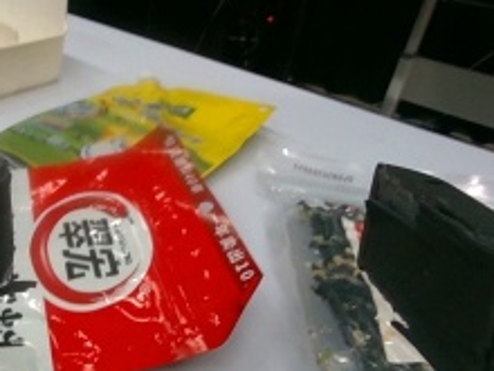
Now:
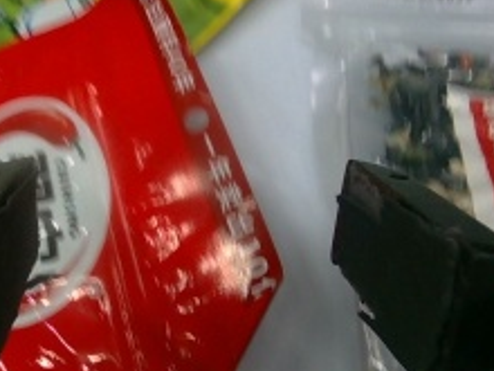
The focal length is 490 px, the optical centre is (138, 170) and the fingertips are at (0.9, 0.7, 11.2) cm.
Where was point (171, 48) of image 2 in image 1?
[187, 171]
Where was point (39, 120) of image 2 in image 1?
[100, 202]
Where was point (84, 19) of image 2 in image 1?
[129, 150]
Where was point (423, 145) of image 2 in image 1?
[331, 240]
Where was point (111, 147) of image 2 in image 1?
[150, 218]
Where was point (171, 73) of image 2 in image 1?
[189, 183]
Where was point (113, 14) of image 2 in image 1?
[148, 150]
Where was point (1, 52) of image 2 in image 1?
[71, 163]
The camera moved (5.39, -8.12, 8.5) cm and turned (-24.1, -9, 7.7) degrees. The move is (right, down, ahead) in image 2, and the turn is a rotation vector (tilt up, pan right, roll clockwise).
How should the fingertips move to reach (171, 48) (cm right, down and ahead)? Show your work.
Same point in image 1: (187, 171)
Lens distortion: small
With the camera's turn undone = (187, 171) rotated by (24.1, 9, -7.7) degrees = (261, -65)
Parallax in y = -65 - 48 = -113 px
Pixels from centre = -65 - 170 = -235 px
Depth = (focal length * move down - pixels from centre * move ahead) / parallax = (490 * (-8.12) - (-235) * 8.5) / (-113) = (-3978.8 - (-1997.5)) / (-113) = -1981.3 / (-113) = 17.5 cm
Right of the camera = (x - centre x) * depth / focal length = (171 - 138) * 17.5 / 490 = 1.2 cm
Down from the camera = (y - centre y) * depth / focal length = (48 - 170) * 17.5 / 490 = -4.4 cm
Offset = (right, down, depth) - fingertips = (1.2, -4.4, 17.5) - (0.9, 0.7, 11.2) = (0.3, -5.1, 6.3) cm
Between the fingers? no
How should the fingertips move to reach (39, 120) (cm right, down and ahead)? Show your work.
Same point in image 1: (100, 202)
Lens distortion: small
With the camera's turn undone = (100, 202) rotated by (24.1, 9, -7.7) degrees = (168, -12)
Parallax in y = -12 - 120 = -132 px
Pixels from centre = -12 - 170 = -182 px
Depth = (focal length * move down - pixels from centre * move ahead) / parallax = (490 * (-8.12) - (-182) * 8.5) / (-132) = (-3978.8 - (-1547)) / (-132) = -2431.8 / (-132) = 18.4 cm
Right of the camera = (x - centre x) * depth / focal length = (39 - 138) * 18.4 / 490 = -3.7 cm
Down from the camera = (y - centre y) * depth / focal length = (120 - 170) * 18.4 / 490 = -1.9 cm
Offset = (right, down, depth) - fingertips = (-3.7, -1.9, 18.4) - (0.9, 0.7, 11.2) = (-4.6, -2.6, 7.2) cm
Between the fingers? no
